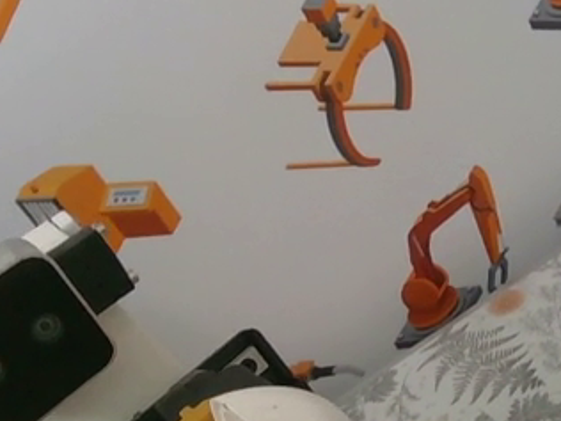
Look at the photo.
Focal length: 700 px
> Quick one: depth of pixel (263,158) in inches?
28.7 in
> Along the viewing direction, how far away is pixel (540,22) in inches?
29.5 in
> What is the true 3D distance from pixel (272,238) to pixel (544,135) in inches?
13.2 in
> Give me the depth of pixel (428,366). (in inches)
27.7 in
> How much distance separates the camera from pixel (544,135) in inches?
31.1 in
